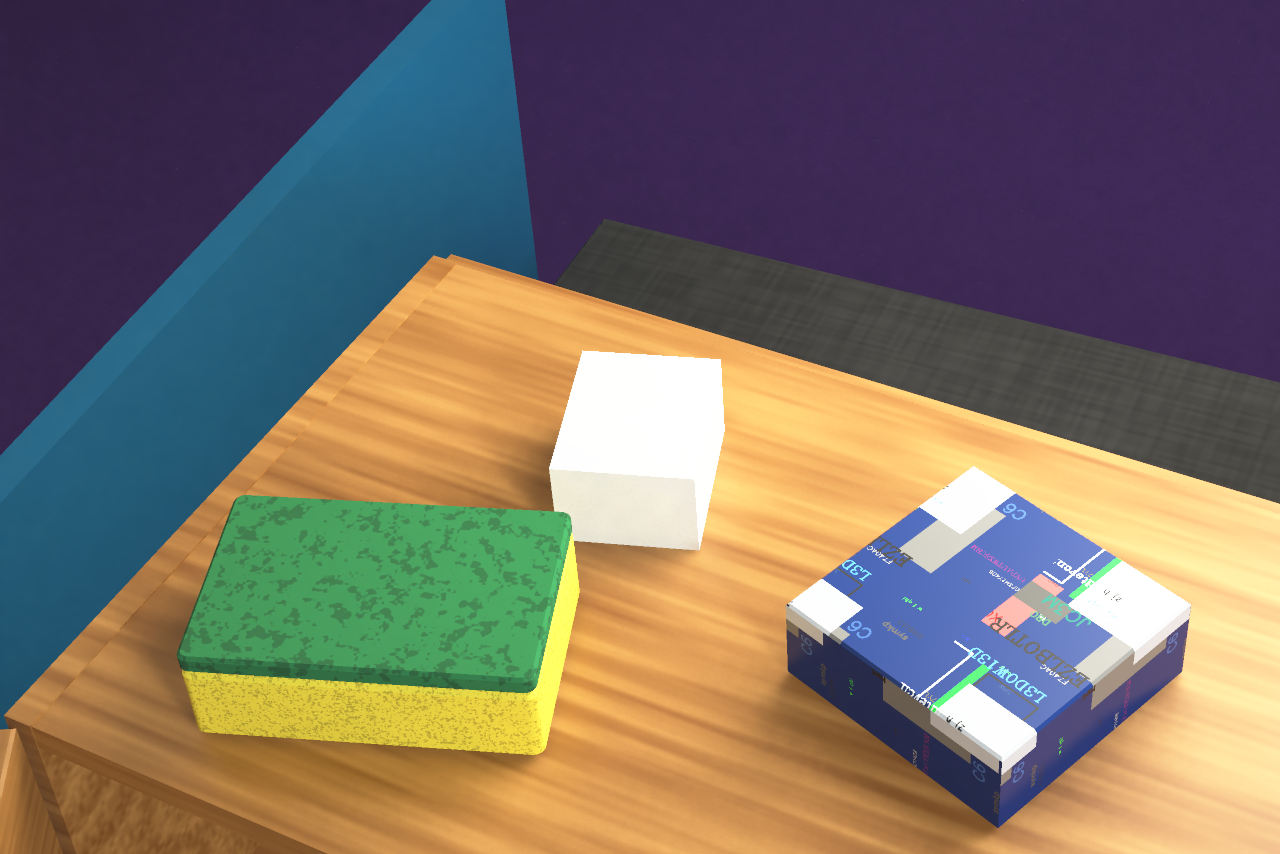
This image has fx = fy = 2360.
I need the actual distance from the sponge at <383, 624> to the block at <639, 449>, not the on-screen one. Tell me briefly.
I get 0.096 m.
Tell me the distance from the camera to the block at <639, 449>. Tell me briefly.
Roughly 0.680 m from the viewpoint.
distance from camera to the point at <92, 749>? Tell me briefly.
0.647 m or so.
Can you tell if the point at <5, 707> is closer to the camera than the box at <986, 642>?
No
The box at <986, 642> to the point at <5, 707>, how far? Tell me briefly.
That's roughly 0.654 m.
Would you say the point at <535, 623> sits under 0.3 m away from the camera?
No
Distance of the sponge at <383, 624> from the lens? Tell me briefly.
That's 0.631 m.
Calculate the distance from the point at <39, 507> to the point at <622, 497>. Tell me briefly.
Looks like 0.520 m.
